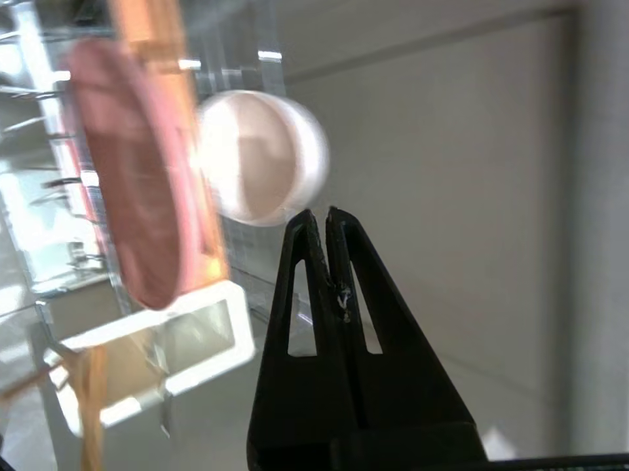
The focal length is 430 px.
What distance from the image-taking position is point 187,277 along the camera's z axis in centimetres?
32.1

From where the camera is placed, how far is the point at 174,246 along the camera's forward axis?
12.95 inches

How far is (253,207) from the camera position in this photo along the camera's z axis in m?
0.400

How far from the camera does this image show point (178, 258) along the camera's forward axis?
32.6 centimetres

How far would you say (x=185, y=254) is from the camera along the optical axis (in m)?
0.319
